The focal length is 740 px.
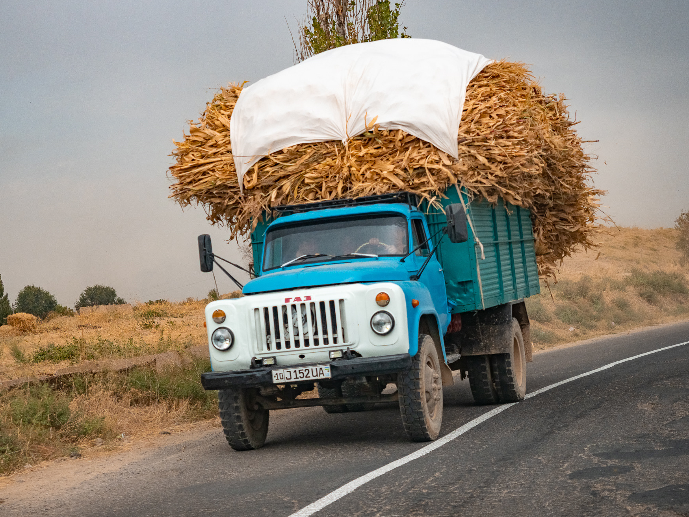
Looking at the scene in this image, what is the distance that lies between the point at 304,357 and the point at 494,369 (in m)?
3.64

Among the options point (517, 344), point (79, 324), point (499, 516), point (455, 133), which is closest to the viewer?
point (499, 516)

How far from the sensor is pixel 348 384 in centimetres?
823

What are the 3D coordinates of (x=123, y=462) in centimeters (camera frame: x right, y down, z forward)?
(-235, 217, 793)

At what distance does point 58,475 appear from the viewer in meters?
7.49

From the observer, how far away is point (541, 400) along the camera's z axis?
9620 mm

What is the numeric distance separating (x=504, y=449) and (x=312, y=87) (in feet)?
16.4

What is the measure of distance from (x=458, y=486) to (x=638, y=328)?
20.3 meters

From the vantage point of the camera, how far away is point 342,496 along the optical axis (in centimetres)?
542

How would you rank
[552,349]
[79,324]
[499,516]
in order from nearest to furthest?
[499,516], [552,349], [79,324]

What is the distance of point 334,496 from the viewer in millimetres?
5440

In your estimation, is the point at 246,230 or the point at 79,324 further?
the point at 79,324

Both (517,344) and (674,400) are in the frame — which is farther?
(517,344)

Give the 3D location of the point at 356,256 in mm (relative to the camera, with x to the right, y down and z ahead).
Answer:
(125, -23, 7815)

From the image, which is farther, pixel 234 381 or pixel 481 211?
pixel 481 211

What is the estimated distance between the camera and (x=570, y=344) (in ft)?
64.5

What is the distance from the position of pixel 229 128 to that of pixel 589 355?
30.6ft

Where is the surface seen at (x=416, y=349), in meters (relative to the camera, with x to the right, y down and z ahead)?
(0.68, 0.86, 6.97)

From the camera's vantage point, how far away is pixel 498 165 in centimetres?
870

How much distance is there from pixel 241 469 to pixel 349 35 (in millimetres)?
14120

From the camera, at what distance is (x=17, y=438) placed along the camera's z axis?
8.30m

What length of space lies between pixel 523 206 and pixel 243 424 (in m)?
4.94

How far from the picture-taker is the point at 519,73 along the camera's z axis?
1022 centimetres
